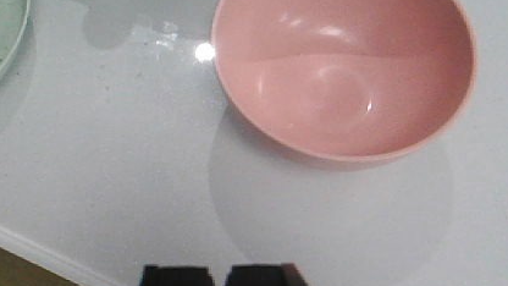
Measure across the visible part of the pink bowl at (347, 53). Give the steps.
Physical size ≈ 13.1 cm
Opposite edges: (215, 51), (474, 51)
Size in the image = 474 - 215 = 259 px
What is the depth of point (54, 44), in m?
0.373
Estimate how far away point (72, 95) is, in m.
0.358
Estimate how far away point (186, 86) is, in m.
0.364
